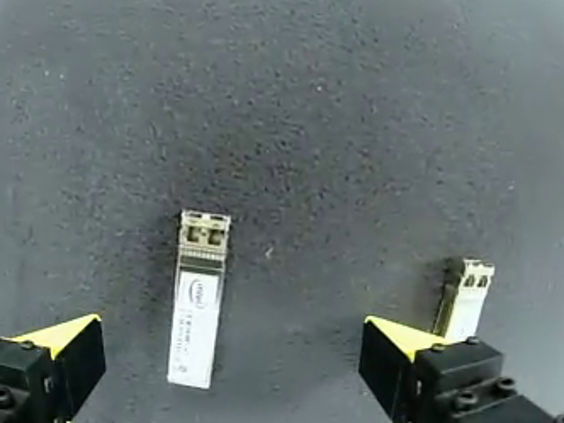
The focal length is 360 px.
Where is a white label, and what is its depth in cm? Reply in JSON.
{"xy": [192, 340], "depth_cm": 10.2}
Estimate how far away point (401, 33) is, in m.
0.11
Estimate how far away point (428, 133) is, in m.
0.11
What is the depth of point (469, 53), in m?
0.11
